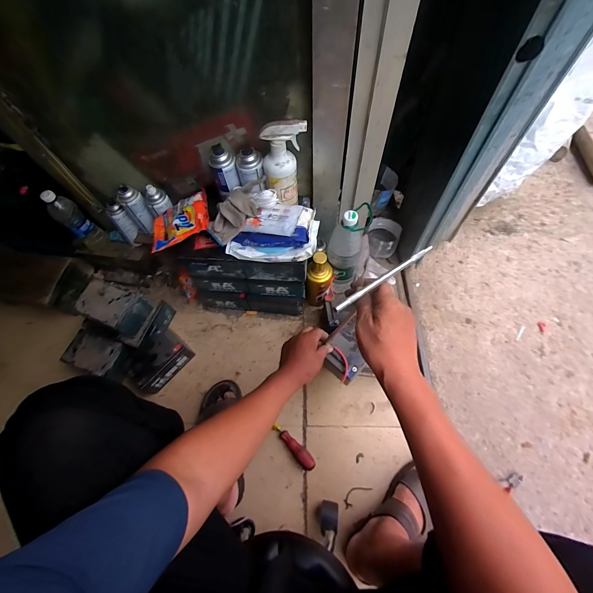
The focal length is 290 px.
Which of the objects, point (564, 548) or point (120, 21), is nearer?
point (564, 548)

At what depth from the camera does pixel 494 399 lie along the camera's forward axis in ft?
2.647

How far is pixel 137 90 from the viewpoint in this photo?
21.89 inches

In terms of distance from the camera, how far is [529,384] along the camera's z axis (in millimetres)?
824

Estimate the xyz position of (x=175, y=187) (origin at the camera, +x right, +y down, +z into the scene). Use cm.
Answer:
(-32.2, -28.9, 73.8)

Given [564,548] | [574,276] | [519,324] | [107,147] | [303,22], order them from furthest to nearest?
[574,276], [519,324], [107,147], [303,22], [564,548]

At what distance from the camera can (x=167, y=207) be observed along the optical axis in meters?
0.740

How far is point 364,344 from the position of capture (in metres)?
0.384

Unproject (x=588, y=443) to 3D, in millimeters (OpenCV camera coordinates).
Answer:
(736, 370, 803)

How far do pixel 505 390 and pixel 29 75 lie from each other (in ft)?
4.418

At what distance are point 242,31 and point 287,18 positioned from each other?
0.241 ft

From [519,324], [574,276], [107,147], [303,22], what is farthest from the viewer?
[574,276]

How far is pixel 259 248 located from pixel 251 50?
34.9 cm

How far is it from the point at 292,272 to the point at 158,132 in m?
0.443

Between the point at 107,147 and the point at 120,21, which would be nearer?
the point at 120,21

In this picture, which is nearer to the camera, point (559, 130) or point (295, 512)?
point (295, 512)

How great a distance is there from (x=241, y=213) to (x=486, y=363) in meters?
0.772

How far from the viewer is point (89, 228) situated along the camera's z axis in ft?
2.604

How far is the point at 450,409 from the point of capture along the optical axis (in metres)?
0.789

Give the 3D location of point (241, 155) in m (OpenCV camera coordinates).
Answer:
(-0.117, -0.297, 0.592)

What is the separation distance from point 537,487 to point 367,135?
35.46 inches

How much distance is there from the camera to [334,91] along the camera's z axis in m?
0.492

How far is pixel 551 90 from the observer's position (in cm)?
55.1
